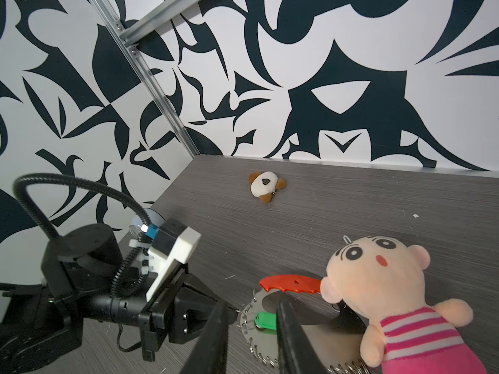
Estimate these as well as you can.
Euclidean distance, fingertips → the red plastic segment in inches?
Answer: 10.7 inches
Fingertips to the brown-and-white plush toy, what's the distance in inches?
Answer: 17.1 inches
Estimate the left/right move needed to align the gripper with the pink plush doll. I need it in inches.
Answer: right by 6.6 inches
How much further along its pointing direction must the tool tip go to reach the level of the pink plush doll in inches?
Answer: 2.6 inches
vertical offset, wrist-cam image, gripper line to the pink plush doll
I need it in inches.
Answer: down by 5.6 inches
